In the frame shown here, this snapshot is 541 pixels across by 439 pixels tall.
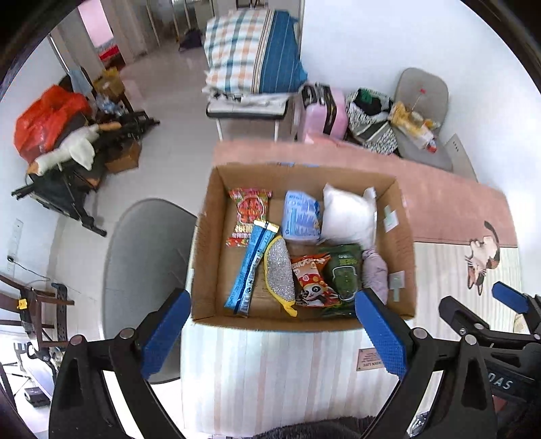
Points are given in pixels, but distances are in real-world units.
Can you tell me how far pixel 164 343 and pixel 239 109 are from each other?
1.08 m

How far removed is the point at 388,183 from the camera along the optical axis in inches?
13.47

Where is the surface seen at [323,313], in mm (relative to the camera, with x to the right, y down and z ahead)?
(85, 140, 316)

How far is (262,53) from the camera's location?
0.73 meters

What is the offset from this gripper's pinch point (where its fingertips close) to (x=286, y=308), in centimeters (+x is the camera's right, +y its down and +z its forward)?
(2.1, 8.8, 17.2)

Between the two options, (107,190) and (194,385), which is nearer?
(194,385)

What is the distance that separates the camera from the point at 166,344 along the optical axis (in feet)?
0.26

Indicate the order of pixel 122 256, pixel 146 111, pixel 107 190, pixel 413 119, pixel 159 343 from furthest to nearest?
pixel 146 111 → pixel 107 190 → pixel 413 119 → pixel 122 256 → pixel 159 343

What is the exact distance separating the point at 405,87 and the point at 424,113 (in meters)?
0.20

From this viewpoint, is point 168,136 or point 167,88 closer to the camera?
point 168,136

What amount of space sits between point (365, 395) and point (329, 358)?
5.24 inches

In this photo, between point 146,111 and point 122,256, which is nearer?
point 122,256

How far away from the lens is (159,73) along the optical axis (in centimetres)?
190.4

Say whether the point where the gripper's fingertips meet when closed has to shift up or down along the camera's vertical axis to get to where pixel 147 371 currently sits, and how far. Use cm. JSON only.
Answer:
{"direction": "down", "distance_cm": 2.3}

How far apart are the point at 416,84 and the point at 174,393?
2.18 m

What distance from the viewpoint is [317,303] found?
0.32 meters

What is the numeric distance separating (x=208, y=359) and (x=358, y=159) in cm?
55.9

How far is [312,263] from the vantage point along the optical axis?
12.70 inches

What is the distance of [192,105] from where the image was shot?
156.1 centimetres

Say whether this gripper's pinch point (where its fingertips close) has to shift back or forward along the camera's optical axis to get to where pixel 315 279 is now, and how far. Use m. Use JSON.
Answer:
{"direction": "forward", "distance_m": 0.186}

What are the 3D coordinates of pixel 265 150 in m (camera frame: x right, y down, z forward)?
(-0.016, -0.187, 0.470)

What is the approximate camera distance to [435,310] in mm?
340

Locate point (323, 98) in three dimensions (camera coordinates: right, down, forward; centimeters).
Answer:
(25.5, -65.5, 86.6)

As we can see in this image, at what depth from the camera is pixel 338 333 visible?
13.30 inches

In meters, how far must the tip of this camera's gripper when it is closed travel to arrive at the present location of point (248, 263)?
0.21

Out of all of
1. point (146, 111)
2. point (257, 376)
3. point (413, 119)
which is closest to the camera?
point (257, 376)

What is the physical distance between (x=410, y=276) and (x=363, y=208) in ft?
0.47
